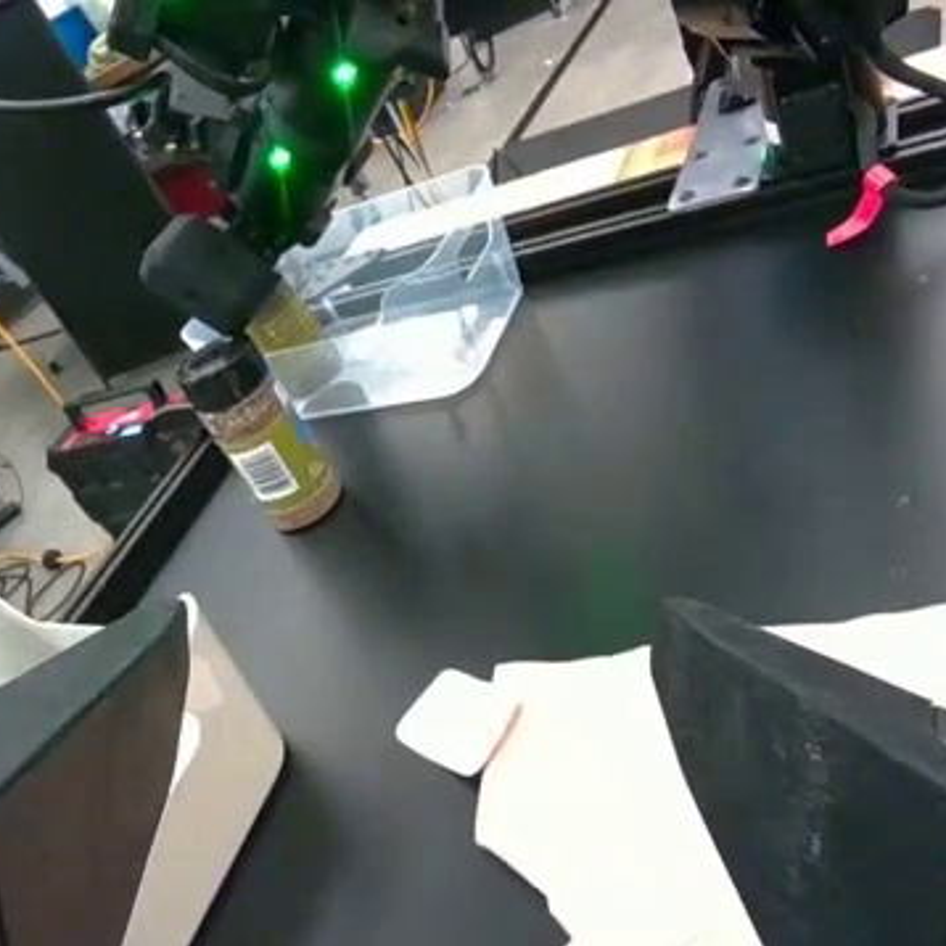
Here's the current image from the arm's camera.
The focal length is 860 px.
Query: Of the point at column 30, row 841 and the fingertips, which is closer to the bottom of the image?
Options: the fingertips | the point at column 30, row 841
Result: the point at column 30, row 841
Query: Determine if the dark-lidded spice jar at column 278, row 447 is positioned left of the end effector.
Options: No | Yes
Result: Yes
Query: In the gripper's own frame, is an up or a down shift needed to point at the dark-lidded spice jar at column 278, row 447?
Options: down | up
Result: down
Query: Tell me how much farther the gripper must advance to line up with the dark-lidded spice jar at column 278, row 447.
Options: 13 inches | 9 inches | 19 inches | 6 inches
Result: 13 inches
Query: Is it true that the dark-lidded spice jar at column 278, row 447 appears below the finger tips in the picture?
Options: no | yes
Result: no
